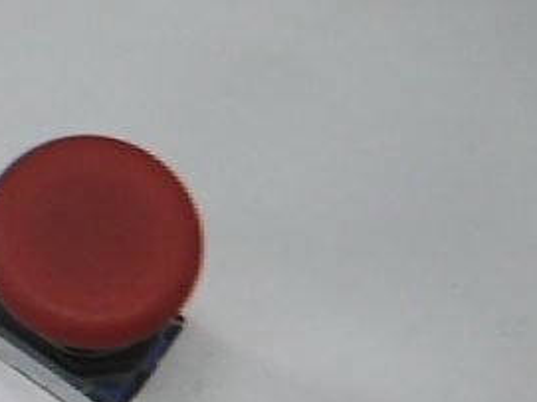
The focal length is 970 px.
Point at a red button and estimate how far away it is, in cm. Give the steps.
Pixel: (88, 220)
Edges: (91, 137), (91, 347)
Span in pixels = 347 - 137 = 210 px
Physical span: about 3.7 cm
Distance from the camera = focal length * physical span / span in pixels = 970 * 3.7 / 210 = 17.1 cm
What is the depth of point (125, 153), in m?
0.170
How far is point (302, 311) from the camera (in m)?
0.244
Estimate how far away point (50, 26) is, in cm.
26.0
